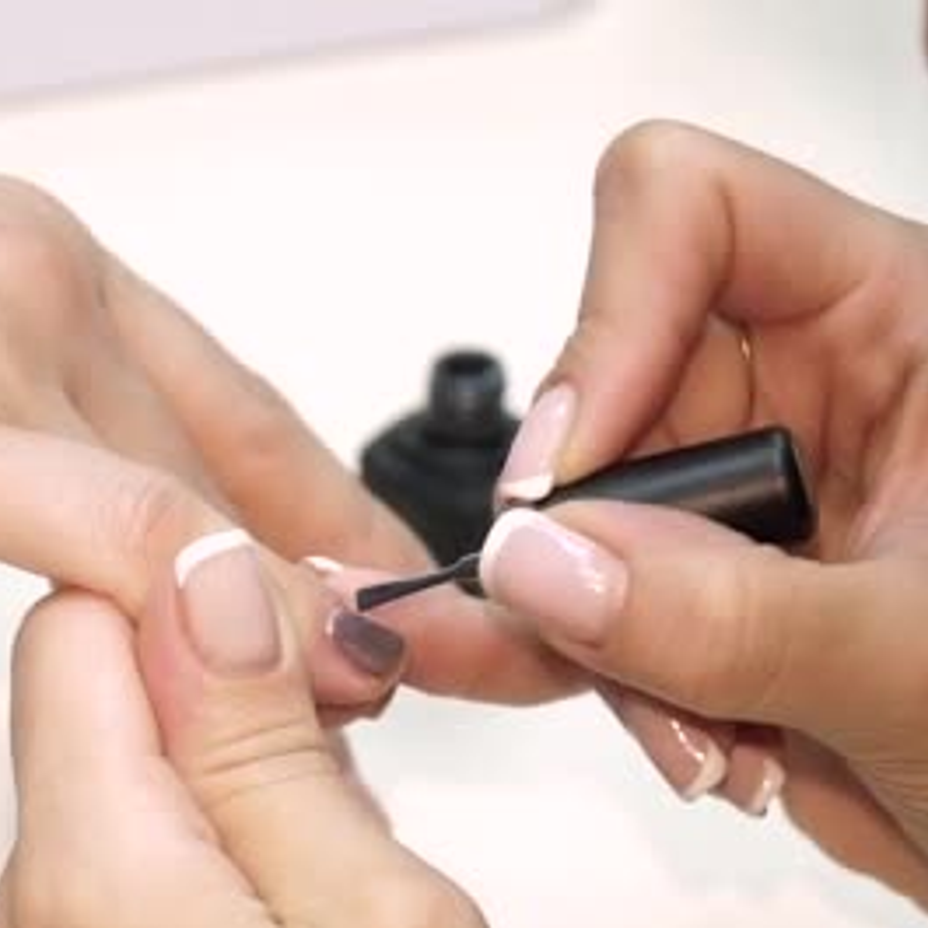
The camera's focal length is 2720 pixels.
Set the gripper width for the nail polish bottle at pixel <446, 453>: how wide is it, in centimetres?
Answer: Around 2.3 centimetres.
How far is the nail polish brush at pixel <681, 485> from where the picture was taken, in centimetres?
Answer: Around 38.1 centimetres.
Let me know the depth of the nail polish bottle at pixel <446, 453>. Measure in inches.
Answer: Around 19.6 inches.
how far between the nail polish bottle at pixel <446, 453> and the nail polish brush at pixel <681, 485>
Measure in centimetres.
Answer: Around 11.9 centimetres.
